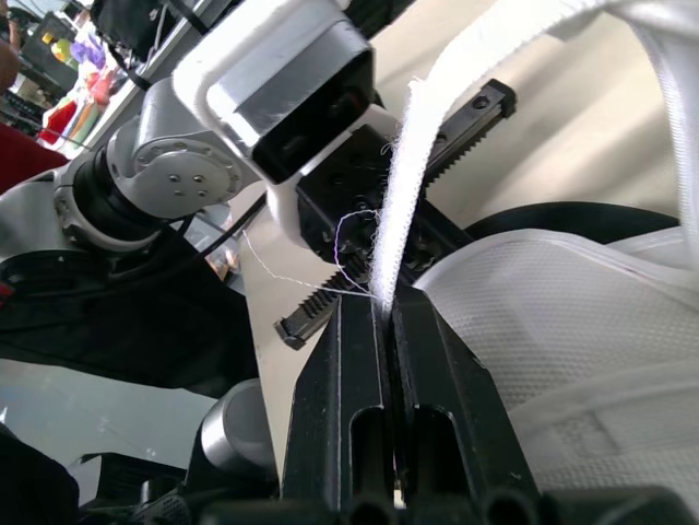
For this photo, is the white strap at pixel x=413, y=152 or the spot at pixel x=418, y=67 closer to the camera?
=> Pretty sure it's the white strap at pixel x=413, y=152.
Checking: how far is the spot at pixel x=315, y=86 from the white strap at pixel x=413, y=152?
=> Best guess: 3.1 centimetres.
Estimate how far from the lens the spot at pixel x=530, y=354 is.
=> Approximately 10.1 centimetres.
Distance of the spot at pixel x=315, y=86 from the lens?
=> Looks like 9.9 centimetres.
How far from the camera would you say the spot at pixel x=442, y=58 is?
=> Roughly 7.9 centimetres from the viewpoint.
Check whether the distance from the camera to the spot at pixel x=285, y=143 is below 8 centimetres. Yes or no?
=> no
